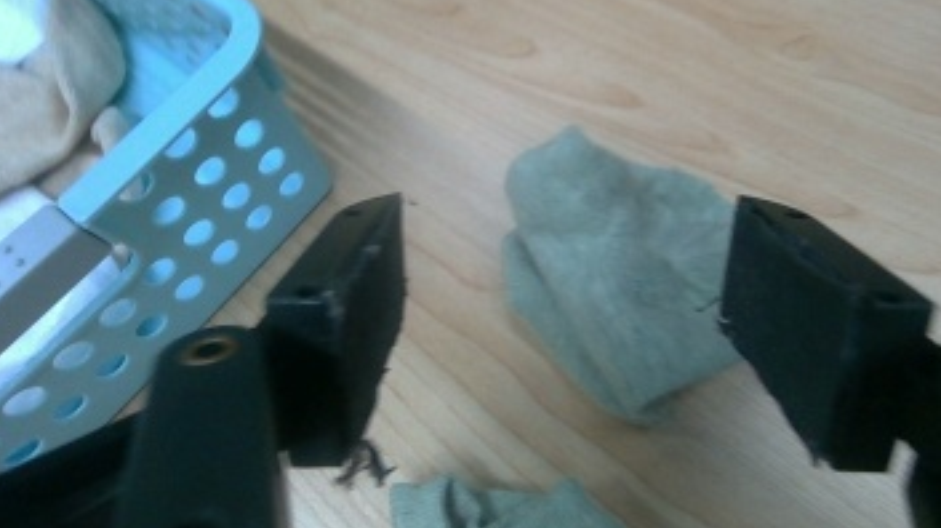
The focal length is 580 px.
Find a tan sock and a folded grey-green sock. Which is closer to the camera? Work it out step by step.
Tan sock: pixel (19, 94), depth: about 22.5 cm
Folded grey-green sock: pixel (617, 281), depth: about 18.3 cm
Compare the depths: 18.3 < 22.5
Closer to the camera: folded grey-green sock
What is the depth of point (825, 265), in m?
0.076
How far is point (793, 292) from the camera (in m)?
0.081
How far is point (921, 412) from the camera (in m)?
0.067
